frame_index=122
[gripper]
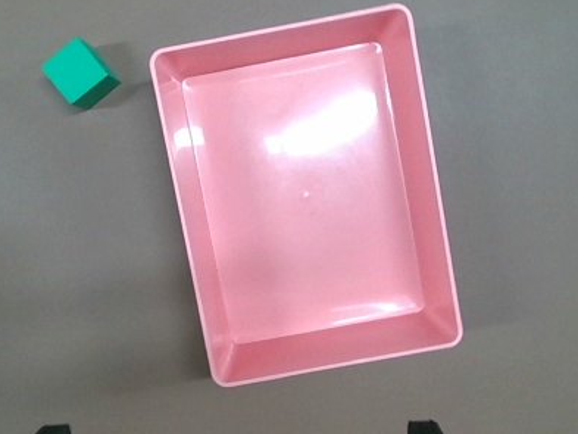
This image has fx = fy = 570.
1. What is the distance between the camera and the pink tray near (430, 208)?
Approximately 0.55 metres
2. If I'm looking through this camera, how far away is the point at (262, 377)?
Approximately 0.54 metres
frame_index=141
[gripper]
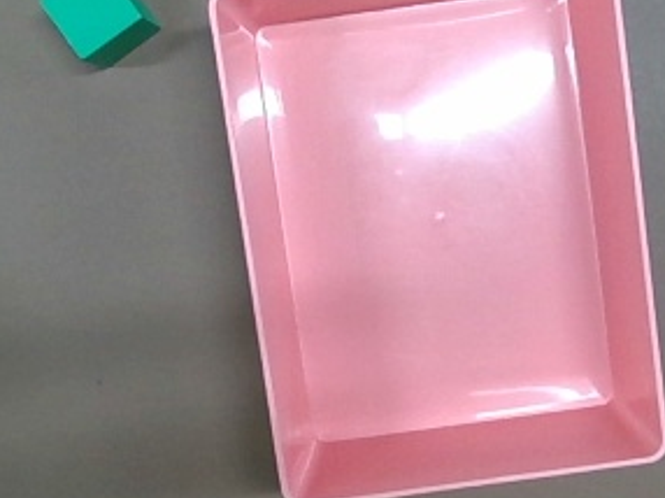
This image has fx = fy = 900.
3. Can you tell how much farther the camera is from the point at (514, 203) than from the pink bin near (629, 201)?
Approximately 0.09 metres
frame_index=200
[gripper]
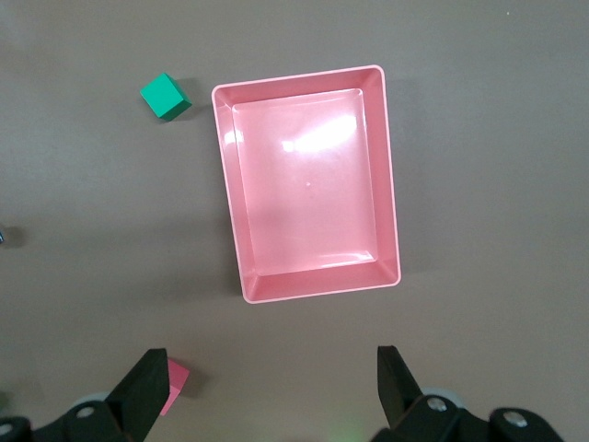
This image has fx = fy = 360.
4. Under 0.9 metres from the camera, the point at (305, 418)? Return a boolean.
True
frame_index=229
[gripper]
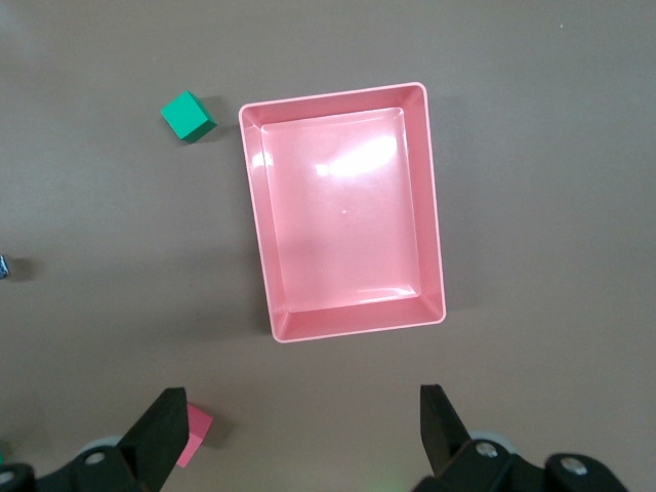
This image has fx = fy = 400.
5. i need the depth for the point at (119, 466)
Approximately 0.10 metres
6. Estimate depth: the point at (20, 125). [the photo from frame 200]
Approximately 0.59 metres
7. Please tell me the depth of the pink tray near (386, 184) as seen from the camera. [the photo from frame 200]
Approximately 0.53 metres
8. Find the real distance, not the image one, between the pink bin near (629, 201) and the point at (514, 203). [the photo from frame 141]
Approximately 0.10 metres
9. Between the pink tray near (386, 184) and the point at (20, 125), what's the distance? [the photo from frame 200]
Approximately 0.61 metres
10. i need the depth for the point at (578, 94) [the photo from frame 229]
Approximately 0.59 metres
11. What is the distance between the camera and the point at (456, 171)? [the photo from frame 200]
Approximately 0.61 metres
